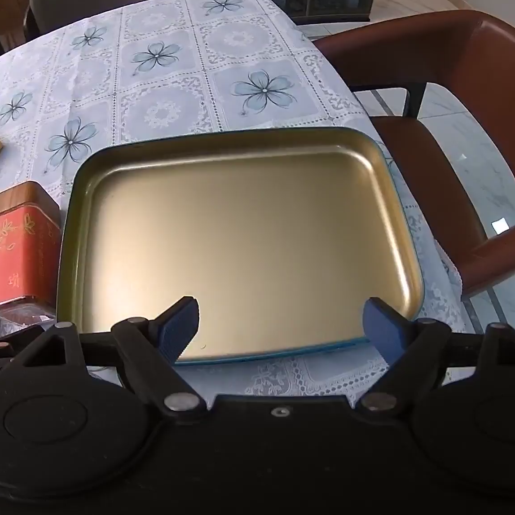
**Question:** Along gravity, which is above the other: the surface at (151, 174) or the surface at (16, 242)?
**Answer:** surface at (16, 242)

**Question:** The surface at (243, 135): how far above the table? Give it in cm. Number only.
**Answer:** 3

